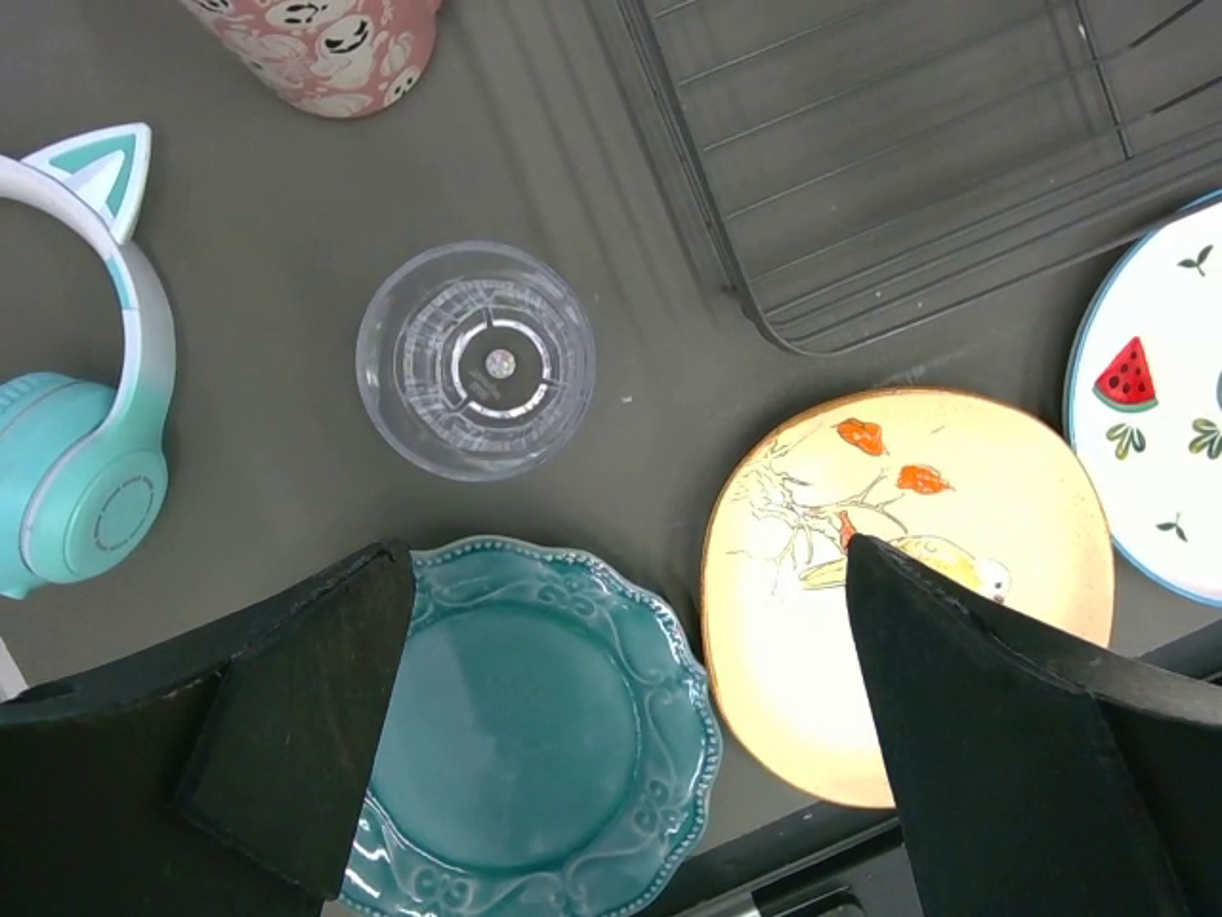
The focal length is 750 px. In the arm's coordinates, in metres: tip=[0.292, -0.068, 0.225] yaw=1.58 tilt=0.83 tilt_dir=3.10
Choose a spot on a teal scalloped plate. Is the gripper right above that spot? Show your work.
Teal scalloped plate: pixel (548, 753)
Spot straight below the gripper: (607, 483)
Offset right in the picture ≈ -0.029 m
Offset up in the picture ≈ -0.131 m
Picture right, in the arm's axes = (cos(yaw), sin(yaw)) = (cos(1.58), sin(1.58)) = (-0.009, 1.000)
Picture up, in the arm's axes = (-sin(yaw), cos(yaw)) = (-1.000, -0.009)
Move = offset right × picture right + offset up × picture up = -0.029 × (-0.009, 1.000) + (-0.131) × (-1.000, -0.009) = (0.131, -0.028) m
New position = tip + move = (0.292, -0.068) + (0.131, -0.028) = (0.423, -0.096) m
Length of the move = √(0.131² + (-0.028)²) = 0.134 m
Lined up (within 0.02 m)? 0.134 ≥ 0.02, so no
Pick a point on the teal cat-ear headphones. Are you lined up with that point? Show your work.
Teal cat-ear headphones: pixel (83, 463)
Spot straight below the gripper: (607, 483)
Offset right in the picture ≈ -0.202 m
Offset up in the picture ≈ 0.014 m
Picture right, in the arm's axes = (cos(yaw), sin(yaw)) = (cos(1.58), sin(1.58)) = (-0.009, 1.000)
Picture up, in the arm's axes = (-sin(yaw), cos(yaw)) = (-1.000, -0.009)
Move = offset right × picture right + offset up × picture up = -0.202 × (-0.009, 1.000) + 0.014 × (-1.000, -0.009) = (-0.012, -0.202) m
New position = tip + move = (0.292, -0.068) + (-0.012, -0.202) = (0.280, -0.270) m
Length of the move = √((-0.012)² + (-0.202)²) = 0.202 m
Lined up (within 0.02 m)? 0.202 ≥ 0.02, so no
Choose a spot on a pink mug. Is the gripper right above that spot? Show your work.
Pink mug: pixel (340, 58)
Spot straight below the gripper: (607, 483)
Offset right in the picture ≈ -0.099 m
Offset up in the picture ≈ 0.164 m
Picture right, in the arm's axes = (cos(yaw), sin(yaw)) = (cos(1.58), sin(1.58)) = (-0.009, 1.000)
Picture up, in the arm's axes = (-sin(yaw), cos(yaw)) = (-1.000, -0.009)
Move = offset right × picture right + offset up × picture up = -0.099 × (-0.009, 1.000) + 0.164 × (-1.000, -0.009) = (-0.163, -0.100) m
New position = tip + move = (0.292, -0.068) + (-0.163, -0.100) = (0.129, -0.168) m
Length of the move = √((-0.163)² + (-0.100)²) = 0.191 m
Lined up (within 0.02 m)? 0.191 ≥ 0.02, so no
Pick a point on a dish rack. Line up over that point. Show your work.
Dish rack: pixel (875, 163)
Spot straight below the gripper: (607, 483)
Offset right in the picture ≈ 0.126 m
Offset up in the picture ≈ 0.150 m
Picture right, in the arm's axes = (cos(yaw), sin(yaw)) = (cos(1.58), sin(1.58)) = (-0.009, 1.000)
Picture up, in the arm's axes = (-sin(yaw), cos(yaw)) = (-1.000, -0.009)
Move = offset right × picture right + offset up × picture up = 0.126 × (-0.009, 1.000) + 0.150 × (-1.000, -0.009) = (-0.151, 0.125) m
New position = tip + move = (0.292, -0.068) + (-0.151, 0.125) = (0.141, 0.057) m
Length of the move = √((-0.151)² + 0.125²) = 0.196 m
Lined up to begin with (within 0.02 m)? 0.196 ≥ 0.02, so no
